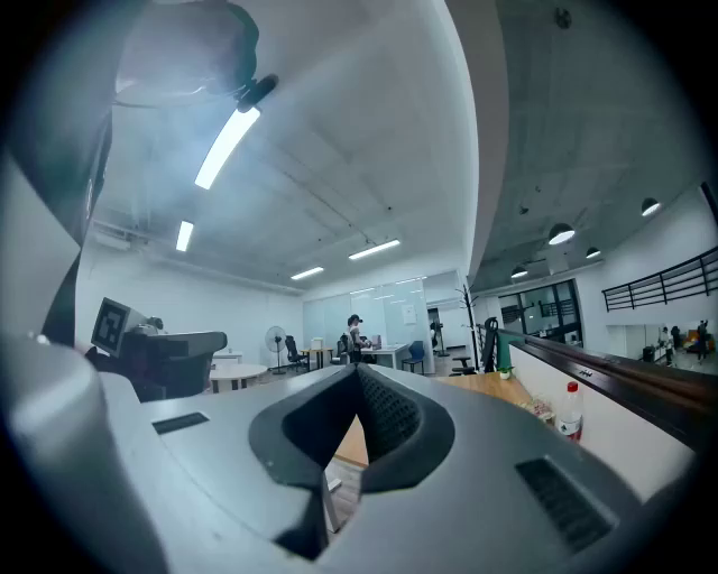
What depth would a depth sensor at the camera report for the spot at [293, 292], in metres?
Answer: 6.4 m
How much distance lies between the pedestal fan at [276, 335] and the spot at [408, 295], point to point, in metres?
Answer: 4.4 m
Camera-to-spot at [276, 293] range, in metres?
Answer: 5.8 m
